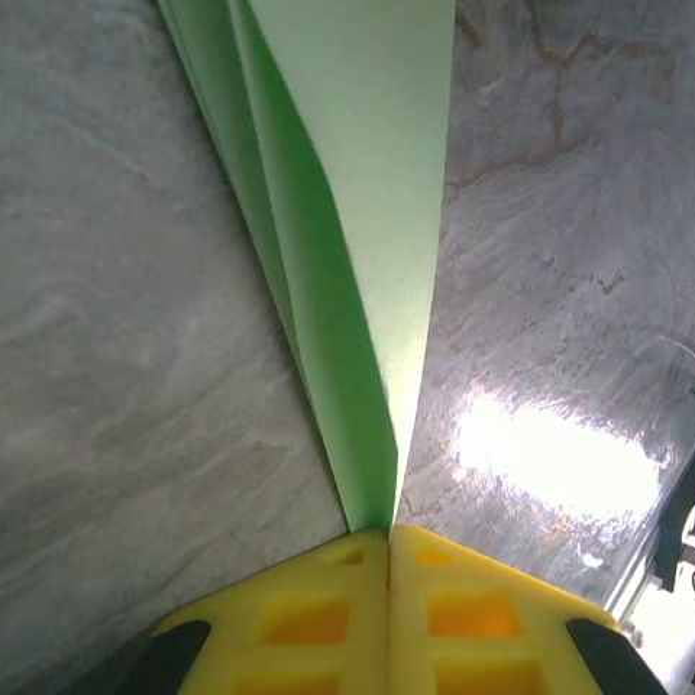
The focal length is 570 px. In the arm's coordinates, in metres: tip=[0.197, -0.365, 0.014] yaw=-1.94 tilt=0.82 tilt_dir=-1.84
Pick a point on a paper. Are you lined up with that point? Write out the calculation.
Paper: at (322, 94)
Spot straight below the gripper: (374, 555)
Offset right in the image ≈ -0.012 m
Offset up in the image ≈ 0.069 m
Image right, in the arm's axes = (cos(yaw), sin(yaw)) = (cos(-1.94), sin(-1.94)) = (-0.361, -0.933)
Image up, in the arm's axes = (-sin(yaw), cos(yaw)) = (0.933, -0.361)
Move = offset right × image right + offset up × image up = -0.012 × (-0.361, -0.933) + 0.069 × (0.933, -0.361) = (0.069, -0.014) m
New position = tip + move = (0.197, -0.365) + (0.069, -0.014) = (0.266, -0.379) m
Length of the move = √(0.069² + (-0.014)²) = 0.070 m
Lined up (within 0.02 m)? 0.070 ≥ 0.02, so no
